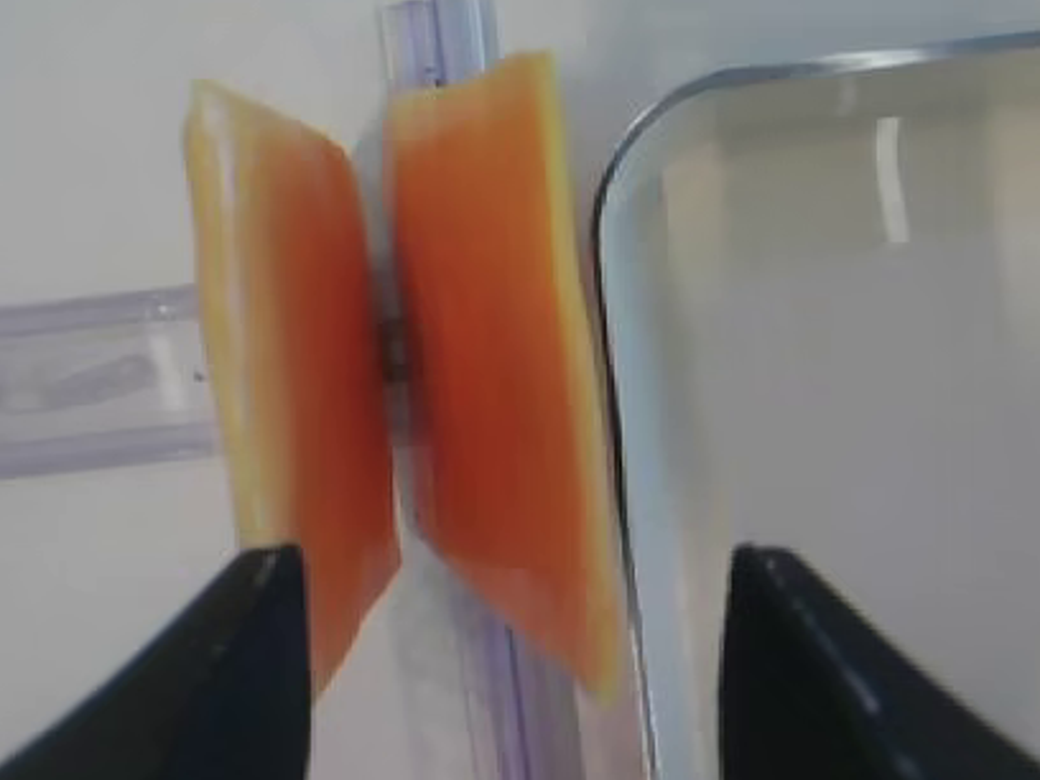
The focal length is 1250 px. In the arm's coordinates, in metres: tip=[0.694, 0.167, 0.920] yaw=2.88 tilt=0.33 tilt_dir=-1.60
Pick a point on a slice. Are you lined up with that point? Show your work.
Slice: at (286, 299)
Going straight down, the gripper lands at: (539, 494)
Gap right in the image ≈ -0.036 m
Gap up in the image ≈ 0.027 m
Image right, in the arm's axes = (cos(yaw), sin(yaw)) = (cos(2.88), sin(2.88)) = (-0.966, 0.259)
Image up, in the arm's axes = (-sin(yaw), cos(yaw)) = (-0.259, -0.966)
Move = gap right · image right + gap up · image up = -0.036 · (-0.966, 0.259) + 0.027 · (-0.259, -0.966) = (0.028, -0.035) m
Target = tip + move = (0.694, 0.167) + (0.028, -0.035) = (0.722, 0.132) m
Length of the move = √(0.028² + (-0.035)²) = 0.045 m
Lined up (within 0.02 m)? 0.045 ≥ 0.02, so no
